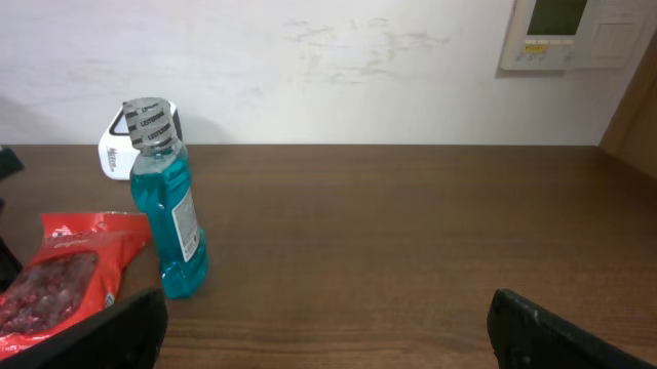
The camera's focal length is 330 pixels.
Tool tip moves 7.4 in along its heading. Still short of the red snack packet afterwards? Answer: no
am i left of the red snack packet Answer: no
